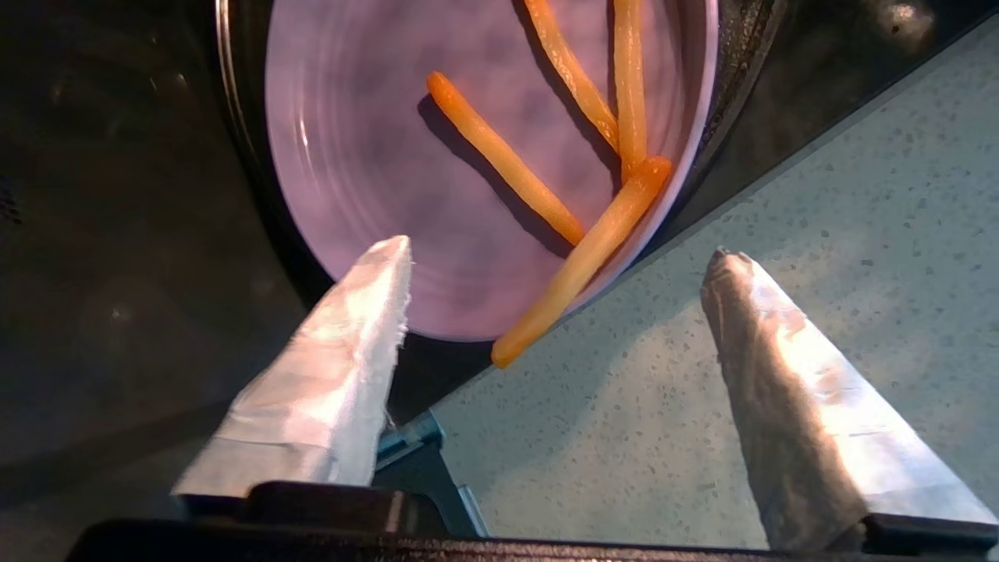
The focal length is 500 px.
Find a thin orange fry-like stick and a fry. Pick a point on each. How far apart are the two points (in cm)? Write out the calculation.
Thin orange fry-like stick: pixel (567, 65), depth ≈ 17.4 cm
Fry: pixel (473, 127), depth ≈ 19.0 cm
Gap in the image plane ≈ 3.7 cm
Depth gap = 19.0 − 17.4 = 1.6 cm
Distance = √(gap in the image plane² + depth gap²) = √(3.7² + 1.6²) = 4.0 cm
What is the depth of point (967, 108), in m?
0.179
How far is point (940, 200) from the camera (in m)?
0.186
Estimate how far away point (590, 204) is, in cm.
18.0
